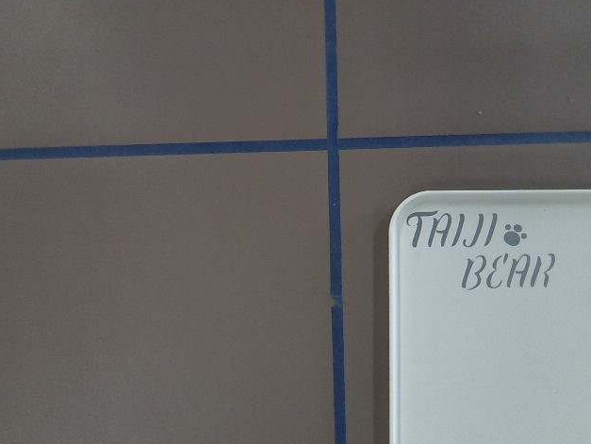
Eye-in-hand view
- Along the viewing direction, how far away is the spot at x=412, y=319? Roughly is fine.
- 38 centimetres.
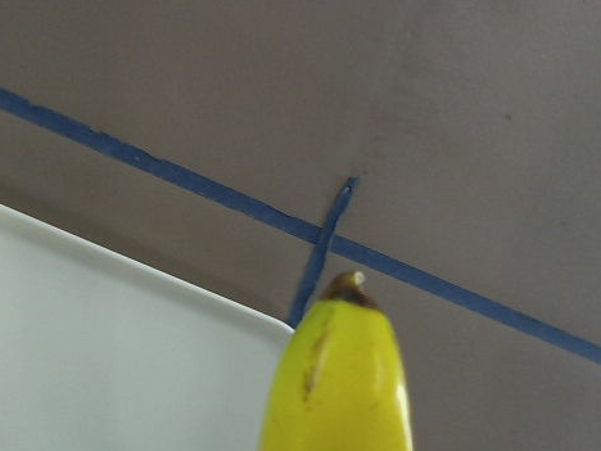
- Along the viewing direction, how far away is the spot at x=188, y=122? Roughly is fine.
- 31 centimetres.
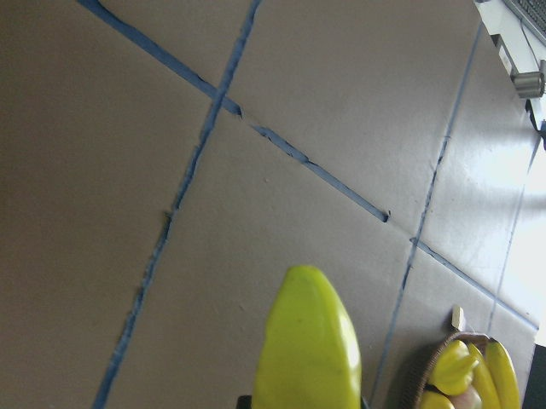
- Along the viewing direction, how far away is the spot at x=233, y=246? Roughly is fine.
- 38 centimetres.
